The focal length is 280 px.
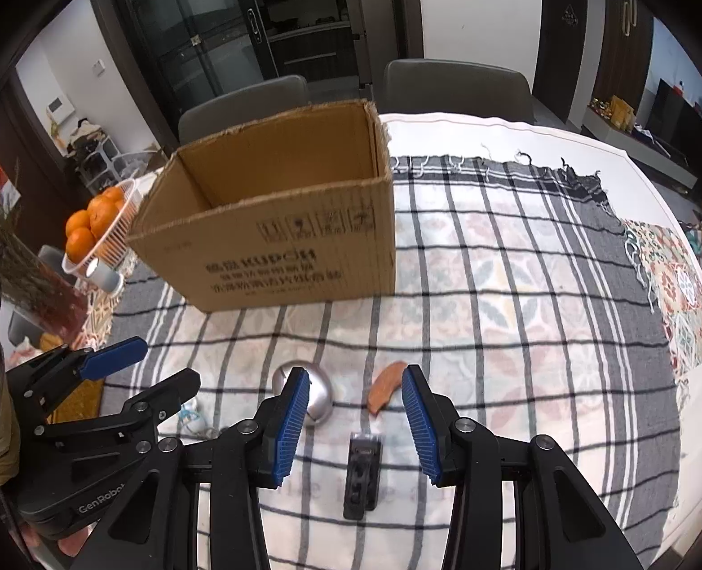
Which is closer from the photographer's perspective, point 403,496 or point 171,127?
point 403,496

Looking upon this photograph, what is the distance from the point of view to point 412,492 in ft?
0.608

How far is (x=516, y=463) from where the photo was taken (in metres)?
0.060

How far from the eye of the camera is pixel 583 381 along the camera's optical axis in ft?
0.660

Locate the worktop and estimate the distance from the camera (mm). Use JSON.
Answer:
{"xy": [552, 142], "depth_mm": 422}

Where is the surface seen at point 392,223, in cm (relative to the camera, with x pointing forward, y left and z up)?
(19.4, -2.9, 4.4)

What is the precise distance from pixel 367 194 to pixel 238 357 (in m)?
0.218

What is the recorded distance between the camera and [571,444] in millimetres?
172

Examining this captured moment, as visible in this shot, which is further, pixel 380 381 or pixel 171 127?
pixel 171 127

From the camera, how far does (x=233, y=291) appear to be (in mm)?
264

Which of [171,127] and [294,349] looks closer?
[294,349]

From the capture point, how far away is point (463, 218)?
0.328 meters

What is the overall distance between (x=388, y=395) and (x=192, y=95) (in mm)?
1809

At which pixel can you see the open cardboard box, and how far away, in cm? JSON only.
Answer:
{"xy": [278, 227], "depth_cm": 18.8}

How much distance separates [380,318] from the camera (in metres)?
0.276

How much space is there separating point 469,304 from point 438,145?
31.2cm

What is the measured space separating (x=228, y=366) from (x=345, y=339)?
133 mm

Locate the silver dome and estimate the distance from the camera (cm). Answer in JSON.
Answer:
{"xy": [321, 397], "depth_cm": 22.0}

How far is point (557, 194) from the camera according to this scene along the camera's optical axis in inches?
13.24

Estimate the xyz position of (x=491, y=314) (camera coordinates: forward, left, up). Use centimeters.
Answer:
(25.9, -14.5, -2.9)
